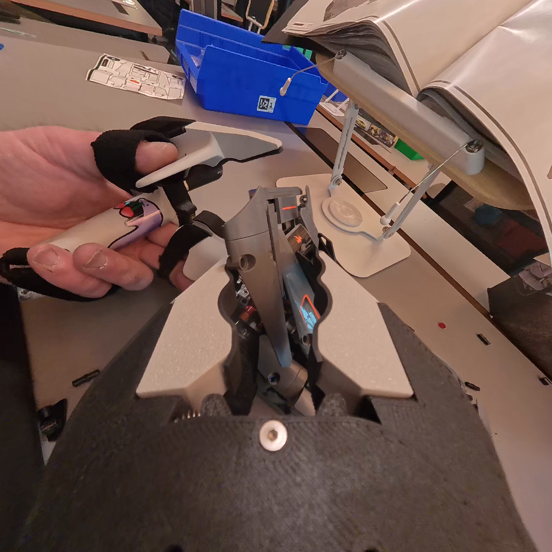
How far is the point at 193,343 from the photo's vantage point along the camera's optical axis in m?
0.07

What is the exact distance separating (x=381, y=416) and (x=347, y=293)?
4.9 cm

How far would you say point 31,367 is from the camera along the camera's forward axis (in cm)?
16.8

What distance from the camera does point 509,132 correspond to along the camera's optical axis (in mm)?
179

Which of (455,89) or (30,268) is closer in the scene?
(30,268)

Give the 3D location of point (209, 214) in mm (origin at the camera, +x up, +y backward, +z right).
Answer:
(51, -190, -55)

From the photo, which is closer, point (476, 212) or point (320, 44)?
point (320, 44)

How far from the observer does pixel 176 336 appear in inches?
3.02

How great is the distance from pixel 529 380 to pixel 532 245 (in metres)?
0.90

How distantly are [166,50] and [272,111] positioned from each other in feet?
4.66

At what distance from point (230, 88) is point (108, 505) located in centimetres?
59.3

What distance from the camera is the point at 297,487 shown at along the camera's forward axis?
1.67 inches

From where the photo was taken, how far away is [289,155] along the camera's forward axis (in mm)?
478

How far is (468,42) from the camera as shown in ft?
0.71

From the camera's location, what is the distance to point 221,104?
0.48 meters

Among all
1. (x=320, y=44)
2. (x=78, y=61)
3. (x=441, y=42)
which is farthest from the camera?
(x=78, y=61)

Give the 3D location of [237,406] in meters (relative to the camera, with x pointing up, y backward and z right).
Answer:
(-0.105, -0.186, -0.031)

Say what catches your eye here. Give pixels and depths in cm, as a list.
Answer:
- tagged blue bin [254,77]: 45.8 cm
